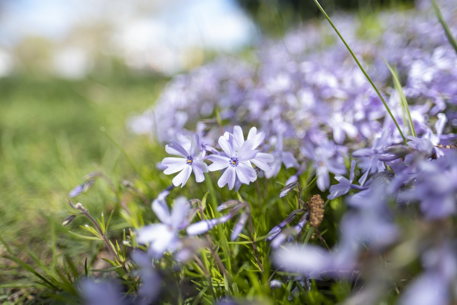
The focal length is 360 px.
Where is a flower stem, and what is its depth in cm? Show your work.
Pixel: (254, 243)
Endpoints: (249, 209), (262, 272)
Span in pixels = √((262 − 249)² + (272 − 209)²) = 64 px
Physical span ≈ 2.3 cm
Depth = focal length × physical span ÷ span in pixels = 360 × 2.3 ÷ 64 = 12.9 cm
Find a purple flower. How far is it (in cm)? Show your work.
Pixel: (165, 227)
Endpoints: (150, 252), (182, 197)
Span in pixels = √((182 − 150)² + (252 − 197)²) = 64 px
Physical span ≈ 1.9 cm
Depth = focal length × physical span ÷ span in pixels = 360 × 1.9 ÷ 64 = 10.7 cm
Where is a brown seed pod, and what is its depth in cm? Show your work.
Pixel: (315, 211)
Endpoints: (315, 195), (315, 227)
Span in pixels = 227 − 195 = 32 px
Physical span ≈ 1.1 cm
Depth = focal length × physical span ÷ span in pixels = 360 × 1.1 ÷ 32 = 12.4 cm
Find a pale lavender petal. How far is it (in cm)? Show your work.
Pixel: (303, 259)
Endpoints: (273, 257), (331, 260)
Span in pixels = √((331 − 273)² + (260 − 257)²) = 58 px
Physical span ≈ 1.5 cm
Depth = focal length × physical span ÷ span in pixels = 360 × 1.5 ÷ 58 = 9.3 cm
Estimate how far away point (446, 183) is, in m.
0.086
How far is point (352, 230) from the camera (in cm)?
8.6
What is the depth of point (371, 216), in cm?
8.5
